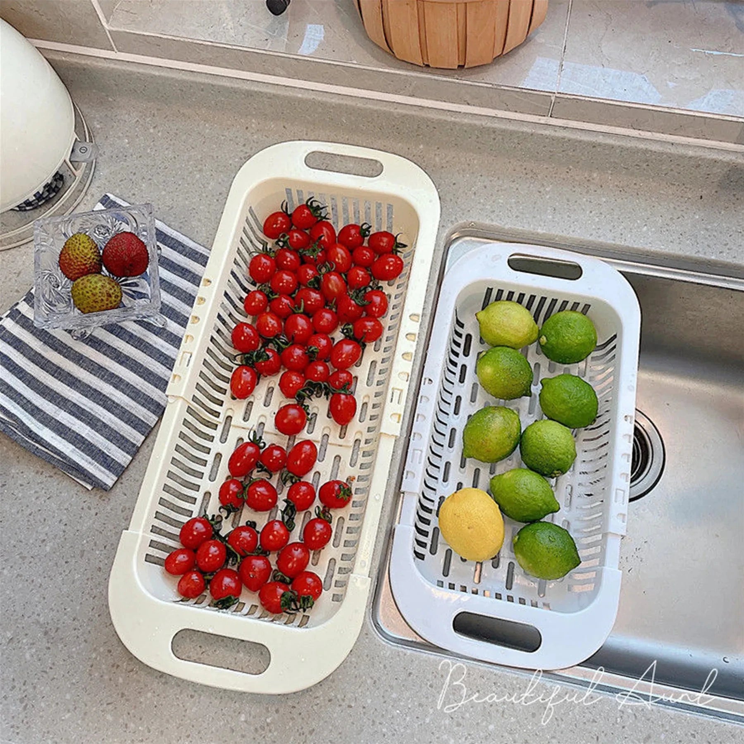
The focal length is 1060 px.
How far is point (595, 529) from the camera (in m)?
0.913
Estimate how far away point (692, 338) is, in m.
1.049
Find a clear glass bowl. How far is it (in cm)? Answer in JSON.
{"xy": [100, 232], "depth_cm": 94.3}
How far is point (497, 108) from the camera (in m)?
0.982
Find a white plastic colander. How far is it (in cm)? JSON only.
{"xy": [231, 421], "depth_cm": 93.2}
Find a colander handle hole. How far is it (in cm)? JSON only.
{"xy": [498, 632], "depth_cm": 90.2}
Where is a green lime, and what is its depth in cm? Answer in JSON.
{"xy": [524, 494], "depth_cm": 89.5}
